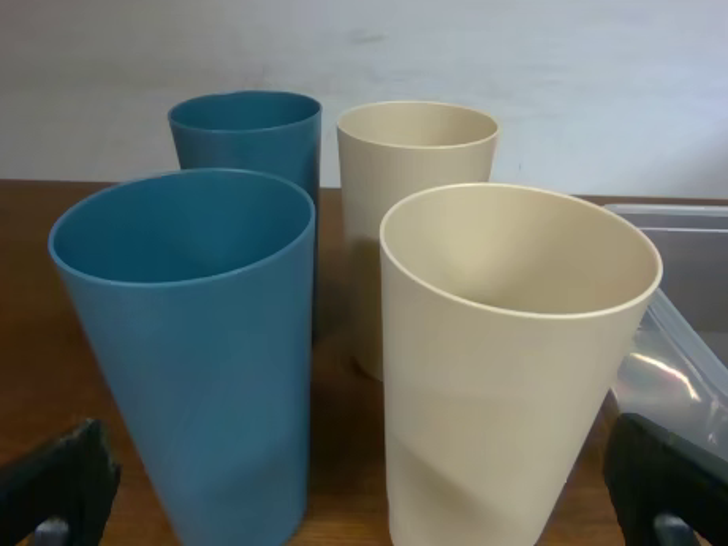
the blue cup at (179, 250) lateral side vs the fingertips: left
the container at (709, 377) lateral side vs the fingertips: right
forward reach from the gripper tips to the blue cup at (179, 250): 137 mm
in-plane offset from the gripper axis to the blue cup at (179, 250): 82 mm left, 24 mm down
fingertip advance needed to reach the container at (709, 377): 106 mm
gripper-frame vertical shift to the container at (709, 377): 70 mm down
